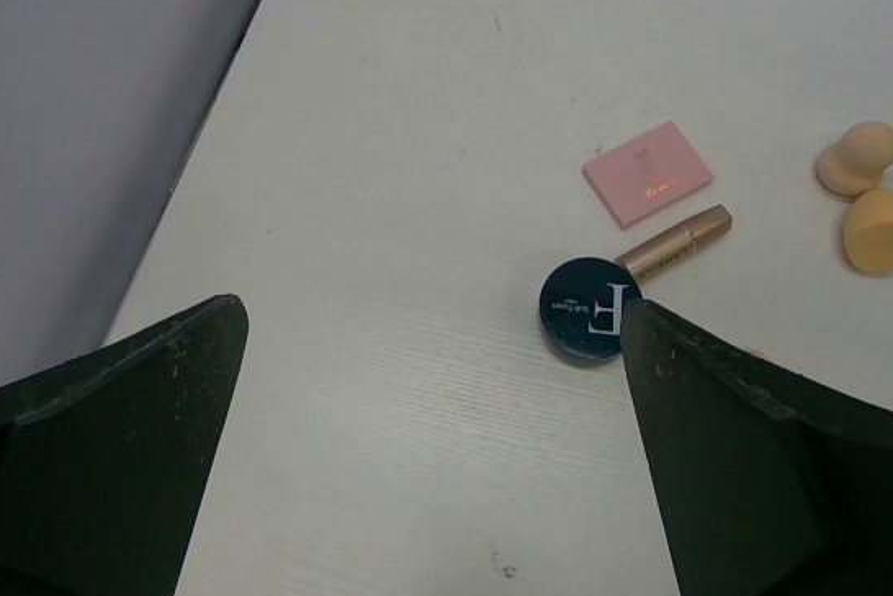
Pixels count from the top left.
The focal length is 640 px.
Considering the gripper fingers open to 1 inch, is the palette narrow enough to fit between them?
Nope.

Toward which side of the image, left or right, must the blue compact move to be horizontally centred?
left

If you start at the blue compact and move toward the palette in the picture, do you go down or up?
up

